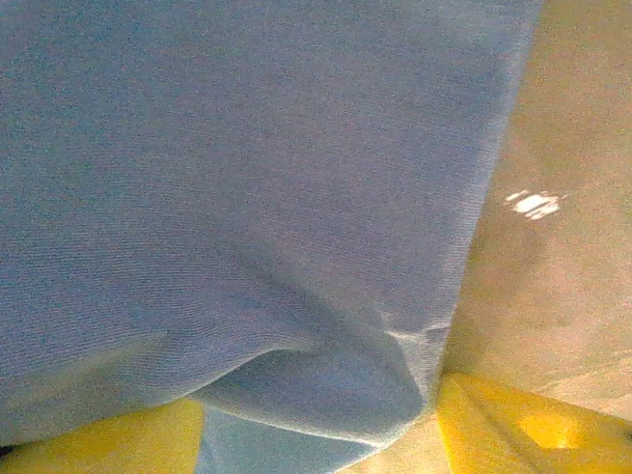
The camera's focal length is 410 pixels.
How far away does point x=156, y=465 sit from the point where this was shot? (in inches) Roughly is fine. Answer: 3 in
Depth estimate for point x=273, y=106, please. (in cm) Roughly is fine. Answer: 7 cm
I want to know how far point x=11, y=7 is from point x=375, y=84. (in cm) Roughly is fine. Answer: 6 cm
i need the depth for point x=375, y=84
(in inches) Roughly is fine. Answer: 3 in
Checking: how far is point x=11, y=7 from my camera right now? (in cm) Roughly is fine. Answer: 7 cm
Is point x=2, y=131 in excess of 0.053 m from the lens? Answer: Yes
